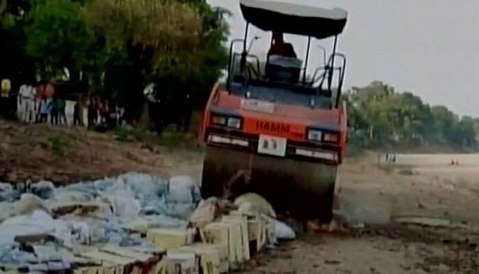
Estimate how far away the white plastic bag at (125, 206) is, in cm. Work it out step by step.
Endpoints: (111, 205), (141, 207)
Actual size ≈ 25.4 cm
Size in the image = √((141 − 111)² + (207 − 205)²) = 30 px
Focal length ≈ 940 px
Distance = focal length × actual size ÷ size in the image = 940 × 25.4 ÷ 30 = 795.9 cm
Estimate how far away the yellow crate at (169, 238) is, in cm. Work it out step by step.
Endpoints: (146, 238), (191, 239)
Actual size ≈ 30.2 cm
Size in the image = √((191 − 146)² + (239 − 238)²) = 45 px
Distance = focal length × actual size ÷ size in the image = 940 × 30.2 ÷ 45 = 630.8 cm
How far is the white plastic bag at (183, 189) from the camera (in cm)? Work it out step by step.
Endpoints: (182, 175), (182, 203)
Actual size ≈ 29.4 cm
Size in the image = 203 − 175 = 28 px
Distance = focal length × actual size ÷ size in the image = 940 × 29.4 ÷ 28 = 987.0 cm
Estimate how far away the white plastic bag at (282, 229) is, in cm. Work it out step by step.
Endpoints: (273, 231), (294, 231)
Actual size ≈ 20.3 cm
Size in the image = 294 − 273 = 21 px
Distance = focal length × actual size ÷ size in the image = 940 × 20.3 ÷ 21 = 908.7 cm
